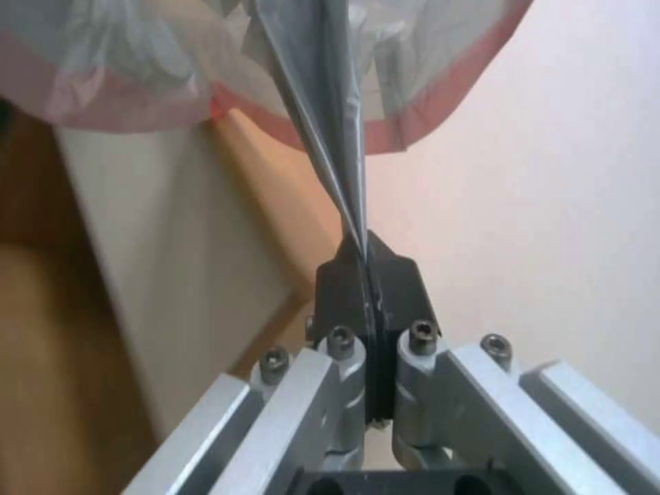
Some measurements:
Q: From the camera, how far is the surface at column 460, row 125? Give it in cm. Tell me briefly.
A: Approximately 38.0 centimetres.
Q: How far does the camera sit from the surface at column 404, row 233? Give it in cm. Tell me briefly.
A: 36.5 centimetres or so.
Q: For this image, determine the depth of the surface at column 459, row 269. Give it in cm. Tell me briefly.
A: Roughly 35.2 centimetres.
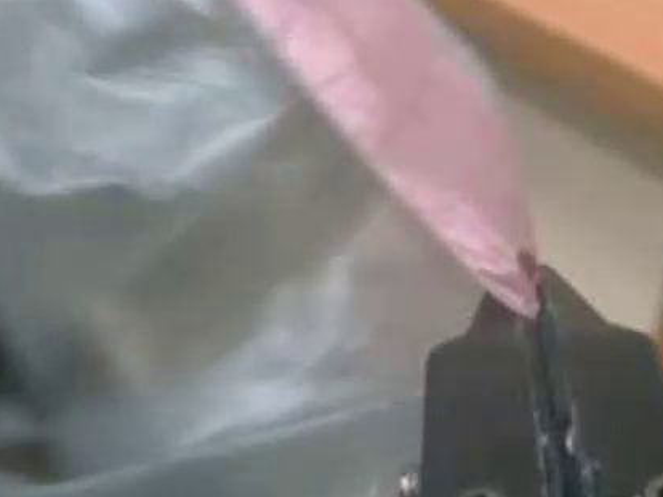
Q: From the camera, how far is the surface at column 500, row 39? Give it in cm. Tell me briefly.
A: Approximately 32.0 centimetres.
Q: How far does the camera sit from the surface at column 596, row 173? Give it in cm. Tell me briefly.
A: 30.9 centimetres or so.
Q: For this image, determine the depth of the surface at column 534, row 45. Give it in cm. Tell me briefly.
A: Roughly 30.7 centimetres.
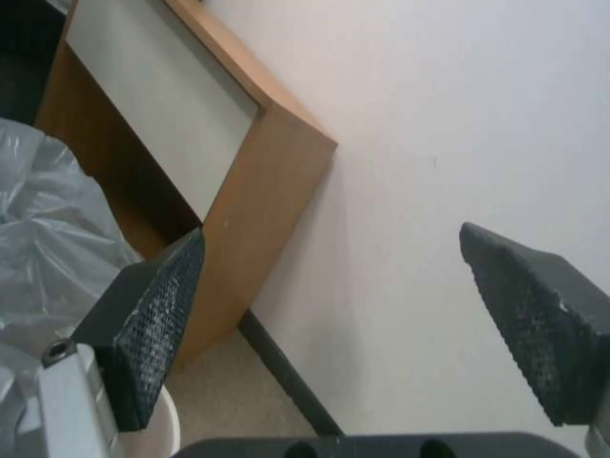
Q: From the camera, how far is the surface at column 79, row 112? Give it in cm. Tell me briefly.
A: Approximately 62.1 centimetres.
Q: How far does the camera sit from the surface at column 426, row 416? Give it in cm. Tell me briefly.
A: 66.4 centimetres or so.
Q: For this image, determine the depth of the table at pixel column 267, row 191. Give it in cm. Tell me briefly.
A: Roughly 52.1 centimetres.
